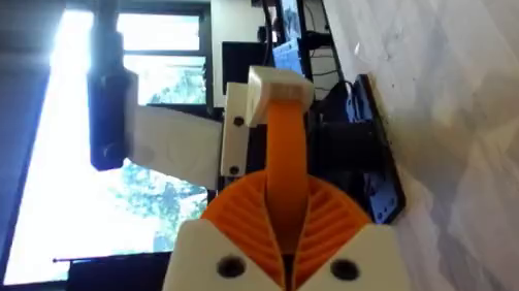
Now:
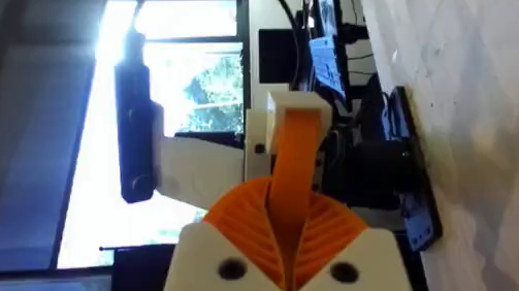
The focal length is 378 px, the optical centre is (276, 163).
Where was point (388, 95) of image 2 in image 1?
[351, 83]
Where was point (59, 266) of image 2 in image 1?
[6, 282]
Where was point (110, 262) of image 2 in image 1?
[65, 276]
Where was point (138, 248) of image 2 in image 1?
[94, 259]
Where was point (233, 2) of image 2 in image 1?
[196, 18]
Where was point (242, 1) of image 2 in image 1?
[205, 17]
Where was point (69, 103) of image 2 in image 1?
[22, 111]
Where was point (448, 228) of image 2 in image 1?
[410, 200]
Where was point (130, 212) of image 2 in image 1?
[86, 224]
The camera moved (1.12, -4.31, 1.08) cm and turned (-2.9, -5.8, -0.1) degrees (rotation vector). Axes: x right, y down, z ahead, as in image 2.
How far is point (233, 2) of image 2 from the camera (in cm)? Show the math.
Same point in image 1: (196, 18)
Lens distortion: small
Without the rotation = (196, 18) rotated by (2.9, 5.8, 0.1) degrees = (234, -2)
Parallax in y = -2 - 2 = -4 px, too small to triangulate
Depth by eye ~ 237.8 cm
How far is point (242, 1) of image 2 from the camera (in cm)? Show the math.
Same point in image 1: (205, 17)
Lens distortion: small
Without the rotation = (205, 17) rotated by (2.9, 5.8, 0.1) degrees = (243, -3)
Parallax in y = -3 - 1 = -4 px, too small to triangulate
Depth by eye ~ 233.8 cm
